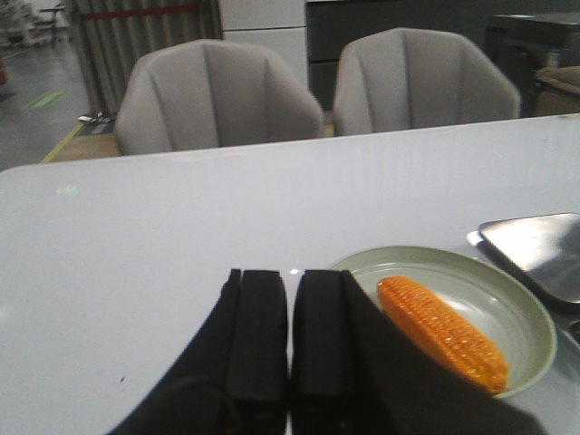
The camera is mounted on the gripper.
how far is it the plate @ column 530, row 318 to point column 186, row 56 973 mm.
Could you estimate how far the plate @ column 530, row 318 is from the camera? 382 mm.
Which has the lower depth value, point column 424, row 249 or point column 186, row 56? Point column 424, row 249.
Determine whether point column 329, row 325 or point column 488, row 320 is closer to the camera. Point column 329, row 325.
